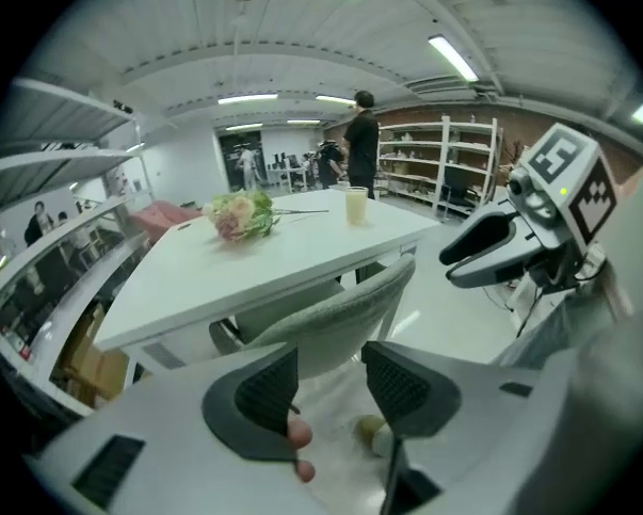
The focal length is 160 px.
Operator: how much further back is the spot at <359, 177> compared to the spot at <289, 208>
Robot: 1.01 m.
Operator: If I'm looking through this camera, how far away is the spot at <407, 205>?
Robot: 3.24 m.
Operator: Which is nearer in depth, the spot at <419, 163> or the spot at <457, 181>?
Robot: The spot at <457, 181>.
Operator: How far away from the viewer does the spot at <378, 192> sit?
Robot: 3.26 m.
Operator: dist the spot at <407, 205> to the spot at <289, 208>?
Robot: 3.52 m.
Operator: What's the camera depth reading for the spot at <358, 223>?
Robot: 0.38 m.
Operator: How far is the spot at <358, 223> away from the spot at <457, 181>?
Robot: 3.20 m.
